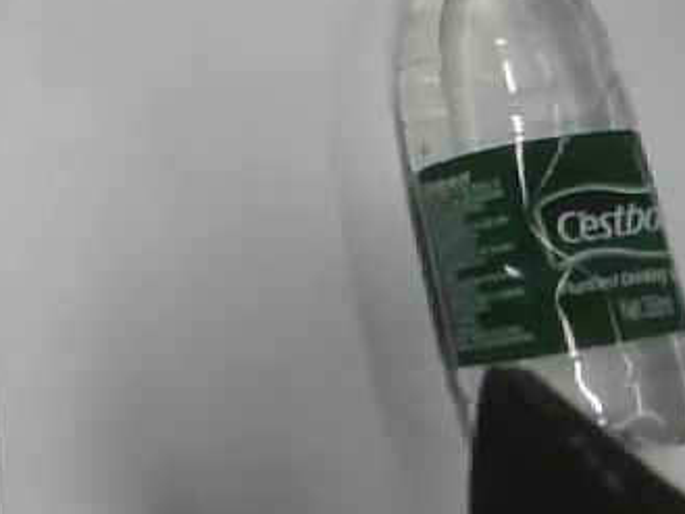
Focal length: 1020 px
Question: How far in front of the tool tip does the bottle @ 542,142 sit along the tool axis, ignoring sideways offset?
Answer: That'd be 0.143 m.

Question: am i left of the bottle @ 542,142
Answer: yep

